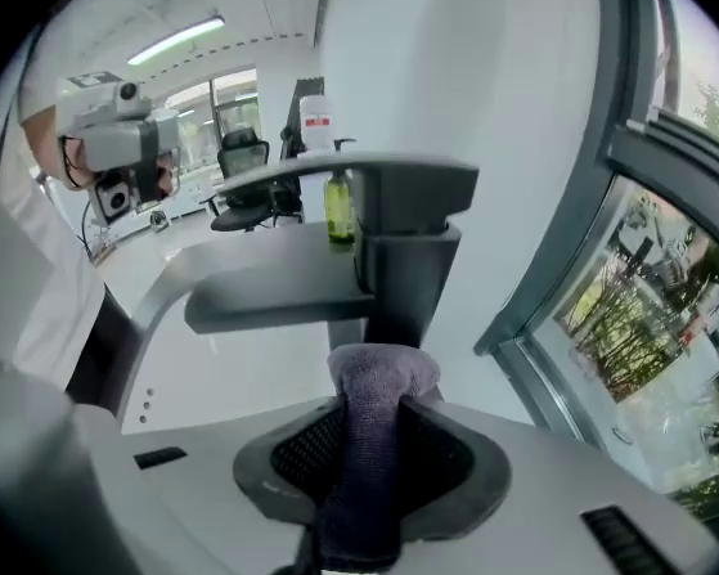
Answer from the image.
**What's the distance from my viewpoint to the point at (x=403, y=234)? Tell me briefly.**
Approximately 0.075 m.

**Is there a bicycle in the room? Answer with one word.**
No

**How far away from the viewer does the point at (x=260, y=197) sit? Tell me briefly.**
About 1.666 m.

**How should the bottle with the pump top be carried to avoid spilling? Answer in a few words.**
Keep it upright, gripping its body.

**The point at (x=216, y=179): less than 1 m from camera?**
no

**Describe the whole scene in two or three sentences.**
A wide-angle view shows a bright, white-walled room with a gripper in the foreground holding a soft purplish-grey cloth. Behind it are a grey structure with flat surfaces, a yellow-green bottle and a dark office chair. Large windows on the right show plants outside, and a ceiling light is on at the upper left.

